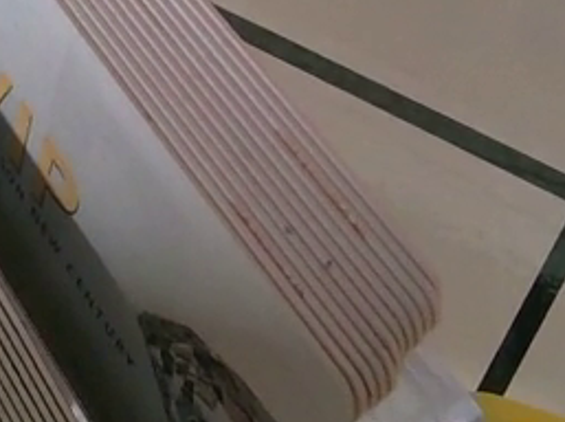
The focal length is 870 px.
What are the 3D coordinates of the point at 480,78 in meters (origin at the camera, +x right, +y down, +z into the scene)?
(0.034, -0.023, 0.154)

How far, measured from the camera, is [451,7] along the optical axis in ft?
0.511

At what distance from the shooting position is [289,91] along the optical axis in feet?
0.518

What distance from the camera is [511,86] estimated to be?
15.3 cm

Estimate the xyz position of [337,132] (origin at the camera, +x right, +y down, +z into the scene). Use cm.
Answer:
(0.9, -1.4, 15.6)

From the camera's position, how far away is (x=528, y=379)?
0.482 ft

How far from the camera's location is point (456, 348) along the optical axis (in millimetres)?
149

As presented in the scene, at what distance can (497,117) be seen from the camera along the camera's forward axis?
0.501 ft

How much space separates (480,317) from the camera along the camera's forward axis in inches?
5.87

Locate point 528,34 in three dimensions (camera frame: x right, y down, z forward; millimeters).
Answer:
(42, -31, 154)

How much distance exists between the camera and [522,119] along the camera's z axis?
15.2cm

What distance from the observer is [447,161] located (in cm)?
15.3
